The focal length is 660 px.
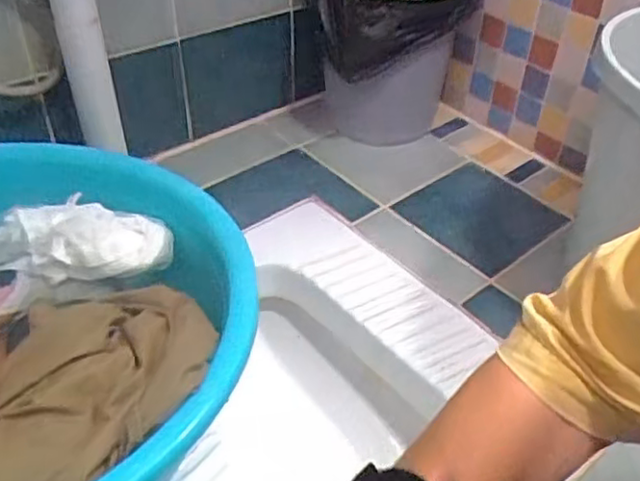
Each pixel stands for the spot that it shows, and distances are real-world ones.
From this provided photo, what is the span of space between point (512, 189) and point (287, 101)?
422 mm

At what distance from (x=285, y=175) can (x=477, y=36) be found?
0.392 m

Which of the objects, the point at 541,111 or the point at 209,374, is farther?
the point at 541,111

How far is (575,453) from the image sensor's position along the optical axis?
34.7 centimetres

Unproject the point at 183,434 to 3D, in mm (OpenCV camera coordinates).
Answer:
(-98, 141, 493)

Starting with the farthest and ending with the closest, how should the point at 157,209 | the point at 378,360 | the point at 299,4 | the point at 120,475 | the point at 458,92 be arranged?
the point at 458,92
the point at 299,4
the point at 378,360
the point at 157,209
the point at 120,475

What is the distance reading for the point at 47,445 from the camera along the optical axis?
0.494 meters

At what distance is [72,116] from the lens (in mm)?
927

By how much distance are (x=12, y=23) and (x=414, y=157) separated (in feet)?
2.048

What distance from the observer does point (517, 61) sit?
1.055 meters

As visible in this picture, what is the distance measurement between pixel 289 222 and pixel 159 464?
50.6 centimetres

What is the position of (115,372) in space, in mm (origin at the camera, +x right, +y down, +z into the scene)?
(-157, 102, 531)

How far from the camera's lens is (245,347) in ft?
1.864

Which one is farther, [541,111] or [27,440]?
[541,111]

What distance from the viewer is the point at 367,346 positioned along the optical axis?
0.815 meters

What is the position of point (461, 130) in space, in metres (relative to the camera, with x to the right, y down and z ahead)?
(0.253, -0.197, 1.163)

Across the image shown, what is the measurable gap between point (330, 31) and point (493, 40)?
292 mm

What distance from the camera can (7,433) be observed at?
48.9 cm

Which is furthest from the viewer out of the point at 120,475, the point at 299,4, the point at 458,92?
the point at 458,92

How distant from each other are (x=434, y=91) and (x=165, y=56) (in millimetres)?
429

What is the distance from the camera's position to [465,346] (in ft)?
2.547

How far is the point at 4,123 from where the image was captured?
35.54 inches

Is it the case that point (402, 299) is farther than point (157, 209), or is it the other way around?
point (402, 299)
